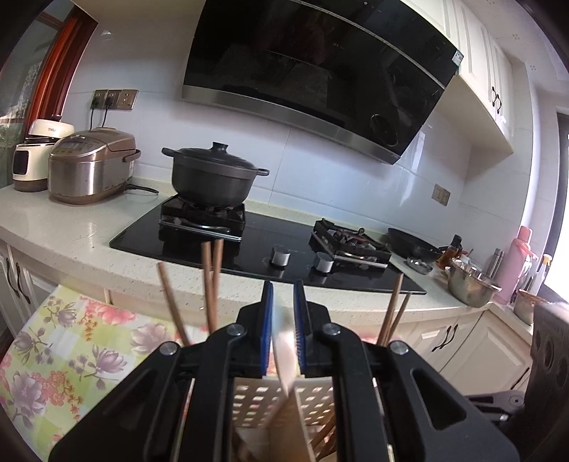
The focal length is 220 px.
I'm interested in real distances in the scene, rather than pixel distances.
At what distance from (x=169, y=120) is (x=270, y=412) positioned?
0.937 meters

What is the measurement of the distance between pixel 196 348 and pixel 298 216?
85.2cm

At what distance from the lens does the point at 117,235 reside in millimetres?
358

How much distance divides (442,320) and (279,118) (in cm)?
90.2

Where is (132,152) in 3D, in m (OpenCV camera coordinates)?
(-0.511, -0.274, 0.577)

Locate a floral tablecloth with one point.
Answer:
(71,355)

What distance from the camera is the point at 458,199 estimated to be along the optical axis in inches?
43.96

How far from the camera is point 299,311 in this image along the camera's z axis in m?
0.094

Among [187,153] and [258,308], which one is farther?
[187,153]

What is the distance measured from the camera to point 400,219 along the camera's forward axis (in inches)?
41.93

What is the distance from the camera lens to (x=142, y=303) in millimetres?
312

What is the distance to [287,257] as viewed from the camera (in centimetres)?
44.9

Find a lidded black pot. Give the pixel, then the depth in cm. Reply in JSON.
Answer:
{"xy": [213, 178], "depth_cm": 47.1}

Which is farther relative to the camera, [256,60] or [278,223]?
[278,223]

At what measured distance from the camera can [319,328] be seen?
82 millimetres

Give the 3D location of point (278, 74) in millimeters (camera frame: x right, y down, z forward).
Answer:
(-18, -520, 582)

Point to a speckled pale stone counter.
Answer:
[71,227]

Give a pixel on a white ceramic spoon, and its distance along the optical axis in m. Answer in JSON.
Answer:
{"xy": [285, 352], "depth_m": 0.103}

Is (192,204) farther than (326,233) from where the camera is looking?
No

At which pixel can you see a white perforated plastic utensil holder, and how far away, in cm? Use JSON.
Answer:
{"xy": [256, 402], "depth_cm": 15.7}

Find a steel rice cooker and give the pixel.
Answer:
(91, 165)

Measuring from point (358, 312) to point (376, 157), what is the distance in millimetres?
699

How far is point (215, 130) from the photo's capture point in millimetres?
758
